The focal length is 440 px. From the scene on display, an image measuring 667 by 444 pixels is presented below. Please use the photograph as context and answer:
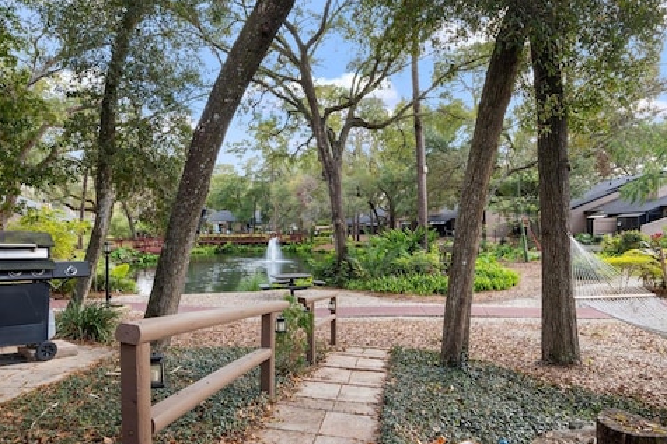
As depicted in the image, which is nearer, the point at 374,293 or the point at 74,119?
the point at 74,119

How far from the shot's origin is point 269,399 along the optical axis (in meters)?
2.88

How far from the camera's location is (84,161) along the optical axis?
5.75 metres

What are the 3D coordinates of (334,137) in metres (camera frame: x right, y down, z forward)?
(0.00, -2.36, 12.37)

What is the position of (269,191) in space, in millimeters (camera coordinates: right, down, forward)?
(-4527, -2162, 30803)

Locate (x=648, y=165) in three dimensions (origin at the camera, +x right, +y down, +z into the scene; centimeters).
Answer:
(971, -173, 1412)

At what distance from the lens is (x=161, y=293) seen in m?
3.60

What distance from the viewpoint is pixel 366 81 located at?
11838 millimetres

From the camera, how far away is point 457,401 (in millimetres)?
3041

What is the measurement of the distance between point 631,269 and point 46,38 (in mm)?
10258

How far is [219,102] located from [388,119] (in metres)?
9.16

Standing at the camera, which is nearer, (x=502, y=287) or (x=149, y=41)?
(x=149, y=41)

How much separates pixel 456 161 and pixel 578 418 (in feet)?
56.5

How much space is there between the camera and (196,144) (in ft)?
11.7

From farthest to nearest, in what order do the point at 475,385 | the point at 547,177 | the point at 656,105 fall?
the point at 656,105 > the point at 547,177 > the point at 475,385

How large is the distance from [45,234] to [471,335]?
4.83 metres

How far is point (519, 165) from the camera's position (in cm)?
1608

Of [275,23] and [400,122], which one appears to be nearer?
[275,23]

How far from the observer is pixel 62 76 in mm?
6683

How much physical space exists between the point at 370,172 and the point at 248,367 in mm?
21024

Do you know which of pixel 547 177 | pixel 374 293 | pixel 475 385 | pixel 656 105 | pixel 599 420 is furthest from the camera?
pixel 656 105

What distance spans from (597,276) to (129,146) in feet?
20.0

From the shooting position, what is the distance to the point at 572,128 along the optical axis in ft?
15.7
